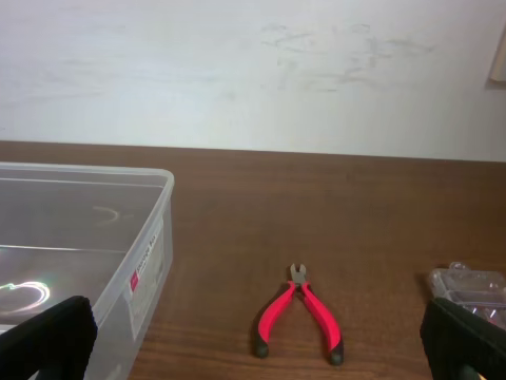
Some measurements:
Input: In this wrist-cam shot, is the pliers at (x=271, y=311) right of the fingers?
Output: Yes
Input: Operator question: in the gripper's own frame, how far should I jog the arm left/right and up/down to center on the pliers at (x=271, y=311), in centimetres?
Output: Right: 1.1 cm / down: 15.1 cm
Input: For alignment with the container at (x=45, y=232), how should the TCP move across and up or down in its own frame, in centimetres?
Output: Left: 22.9 cm / down: 12.3 cm
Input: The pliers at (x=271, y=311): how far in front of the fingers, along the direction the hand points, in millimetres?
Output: 155 mm
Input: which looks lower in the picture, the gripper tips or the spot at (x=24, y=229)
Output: The gripper tips
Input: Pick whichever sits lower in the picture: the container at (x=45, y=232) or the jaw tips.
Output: The jaw tips
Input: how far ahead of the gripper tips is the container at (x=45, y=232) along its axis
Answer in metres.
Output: 0.239 m
